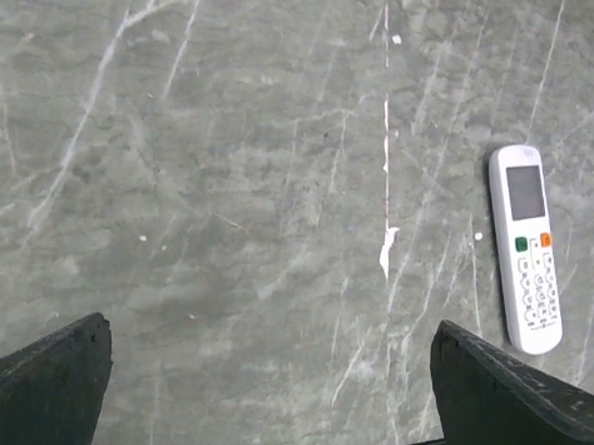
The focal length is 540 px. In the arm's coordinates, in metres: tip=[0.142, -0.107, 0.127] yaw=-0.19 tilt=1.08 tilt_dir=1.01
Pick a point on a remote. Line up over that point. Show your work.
Remote: at (515, 166)
Where the gripper would land: (132, 309)
Error right in the image ≈ 0.251 m
Error up in the image ≈ 0.098 m
Image right, in the arm's axes = (cos(yaw), sin(yaw)) = (cos(-0.19), sin(-0.19)) = (0.982, -0.189)
Image up, in the arm's axes = (-sin(yaw), cos(yaw)) = (0.189, 0.982)
Move = error right × image right + error up × image up = 0.251 × (0.982, -0.189) + 0.098 × (0.189, 0.982) = (0.265, 0.049) m
New position = tip + move = (0.142, -0.107) + (0.265, 0.049) = (0.407, -0.058) m
Length of the move = √(0.265² + 0.049²) = 0.269 m
Lined up to begin with (within 0.02 m)? 0.269 ≥ 0.02, so no
